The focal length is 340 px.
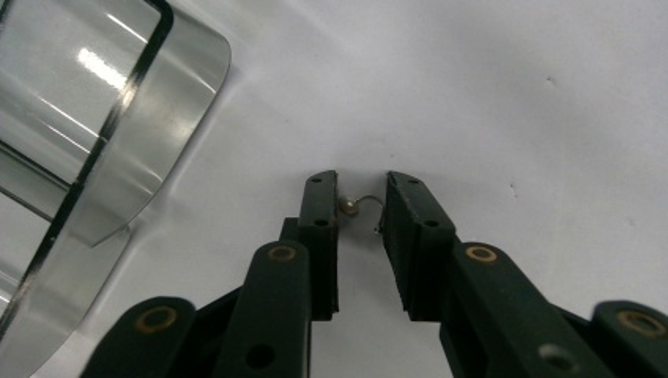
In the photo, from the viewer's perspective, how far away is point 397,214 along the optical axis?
0.272 ft

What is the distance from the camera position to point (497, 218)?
108 mm

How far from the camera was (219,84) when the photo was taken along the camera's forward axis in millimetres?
99

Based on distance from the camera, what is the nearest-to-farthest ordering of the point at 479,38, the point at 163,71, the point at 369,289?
the point at 163,71
the point at 479,38
the point at 369,289

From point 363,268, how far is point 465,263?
53 mm

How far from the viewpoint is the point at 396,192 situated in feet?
0.27

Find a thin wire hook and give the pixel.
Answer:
(352, 207)

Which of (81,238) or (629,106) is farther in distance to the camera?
(629,106)

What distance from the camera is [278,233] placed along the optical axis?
0.11 m

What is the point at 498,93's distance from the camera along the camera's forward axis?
99 millimetres

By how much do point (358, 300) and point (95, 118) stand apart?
0.330 ft

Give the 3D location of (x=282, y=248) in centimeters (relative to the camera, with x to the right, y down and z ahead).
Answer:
(-1.0, 1.2, 6.9)

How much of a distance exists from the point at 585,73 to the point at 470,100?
0.107 feet

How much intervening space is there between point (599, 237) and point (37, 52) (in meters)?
0.18

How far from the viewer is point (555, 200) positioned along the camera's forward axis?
0.349 feet

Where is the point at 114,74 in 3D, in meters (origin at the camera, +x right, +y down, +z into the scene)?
(-0.064, -0.033, 0.099)

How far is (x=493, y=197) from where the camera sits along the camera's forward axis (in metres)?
0.11

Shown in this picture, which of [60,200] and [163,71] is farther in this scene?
[60,200]
